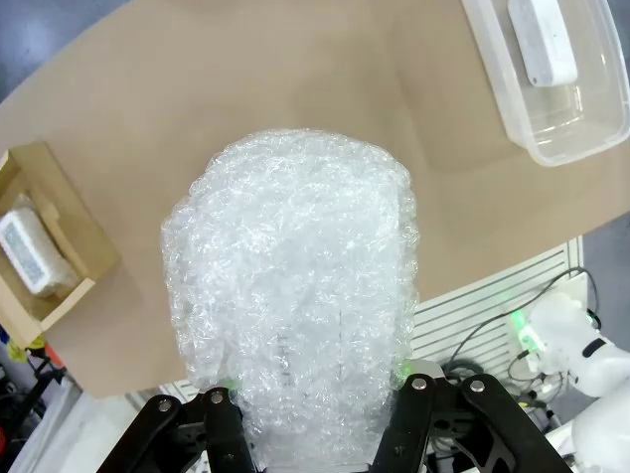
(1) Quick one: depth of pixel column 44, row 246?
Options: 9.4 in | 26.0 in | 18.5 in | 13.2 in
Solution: 18.5 in
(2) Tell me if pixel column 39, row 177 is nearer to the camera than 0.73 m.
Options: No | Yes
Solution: Yes
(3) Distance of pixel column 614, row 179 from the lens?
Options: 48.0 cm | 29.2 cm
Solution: 48.0 cm
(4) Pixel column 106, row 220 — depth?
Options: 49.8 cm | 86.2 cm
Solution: 49.8 cm
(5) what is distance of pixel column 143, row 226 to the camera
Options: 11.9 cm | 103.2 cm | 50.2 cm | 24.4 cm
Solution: 50.2 cm
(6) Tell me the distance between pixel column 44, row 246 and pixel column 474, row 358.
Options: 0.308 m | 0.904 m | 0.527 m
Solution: 0.904 m
